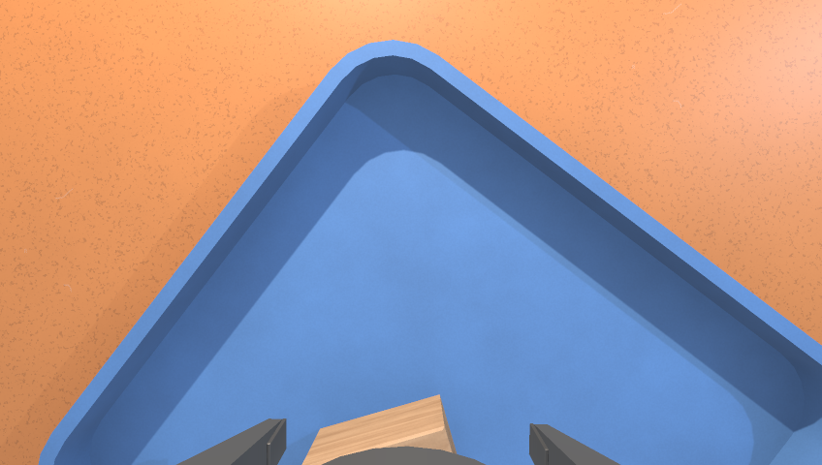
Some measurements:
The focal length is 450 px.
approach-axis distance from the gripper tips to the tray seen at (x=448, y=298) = 37mm
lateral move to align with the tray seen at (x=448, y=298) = 17mm right
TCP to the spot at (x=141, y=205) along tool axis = 42mm
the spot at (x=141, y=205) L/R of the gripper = left
